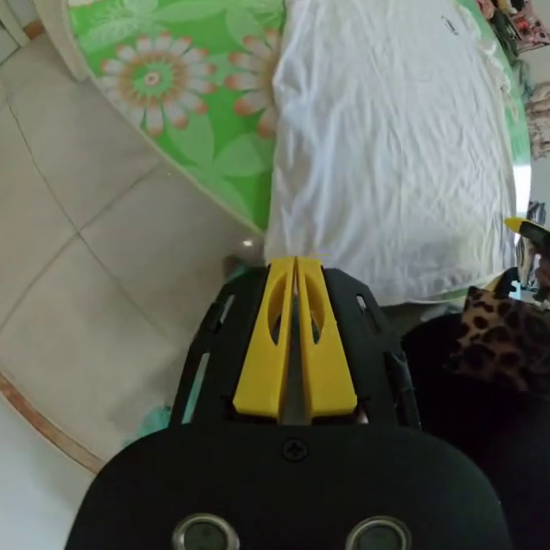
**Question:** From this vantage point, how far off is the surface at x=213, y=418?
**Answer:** approx. 2.4 inches

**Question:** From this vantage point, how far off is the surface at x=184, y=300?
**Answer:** approx. 42.7 inches

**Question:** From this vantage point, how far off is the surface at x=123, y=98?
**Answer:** approx. 5.5 inches

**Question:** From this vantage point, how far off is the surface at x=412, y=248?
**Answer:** approx. 10.7 inches

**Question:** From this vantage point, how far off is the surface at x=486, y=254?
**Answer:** approx. 13.4 inches

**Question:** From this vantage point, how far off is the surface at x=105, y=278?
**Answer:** approx. 36.9 inches

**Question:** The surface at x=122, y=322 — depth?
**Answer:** approx. 39.2 inches

